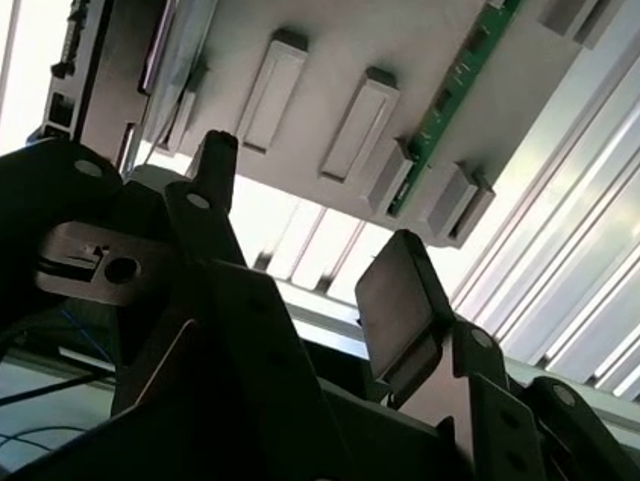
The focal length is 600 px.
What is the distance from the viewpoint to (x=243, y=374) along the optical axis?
0.074m

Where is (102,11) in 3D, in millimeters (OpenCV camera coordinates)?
(-50, -52, 133)

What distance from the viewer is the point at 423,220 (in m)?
0.330

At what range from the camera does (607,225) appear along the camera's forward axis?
1.149 ft

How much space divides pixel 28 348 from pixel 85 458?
51.54 inches

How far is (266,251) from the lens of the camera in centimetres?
34.9

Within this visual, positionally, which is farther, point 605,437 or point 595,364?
point 595,364

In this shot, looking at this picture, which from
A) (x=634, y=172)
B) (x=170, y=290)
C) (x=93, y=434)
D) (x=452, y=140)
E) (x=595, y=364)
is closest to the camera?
(x=93, y=434)

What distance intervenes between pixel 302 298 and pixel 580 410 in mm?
256

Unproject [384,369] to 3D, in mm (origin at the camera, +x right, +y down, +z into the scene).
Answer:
(14, 28, 132)

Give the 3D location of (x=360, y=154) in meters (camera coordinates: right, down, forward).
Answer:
(0.019, -0.043, 0.301)

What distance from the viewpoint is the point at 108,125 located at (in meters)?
0.147

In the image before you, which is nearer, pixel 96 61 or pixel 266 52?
pixel 96 61

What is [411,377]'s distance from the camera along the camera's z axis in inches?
4.92

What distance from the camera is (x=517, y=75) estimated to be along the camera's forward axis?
297 millimetres

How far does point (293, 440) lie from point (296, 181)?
25.5 cm

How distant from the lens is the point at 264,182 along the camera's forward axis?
318mm

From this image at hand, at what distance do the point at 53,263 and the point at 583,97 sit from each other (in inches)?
11.33

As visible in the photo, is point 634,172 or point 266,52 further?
point 634,172

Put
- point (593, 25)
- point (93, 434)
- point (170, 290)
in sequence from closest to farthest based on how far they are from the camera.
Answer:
point (93, 434)
point (170, 290)
point (593, 25)

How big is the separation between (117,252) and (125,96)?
0.197 feet

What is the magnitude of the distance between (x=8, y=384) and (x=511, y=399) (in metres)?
1.393

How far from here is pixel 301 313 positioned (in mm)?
374
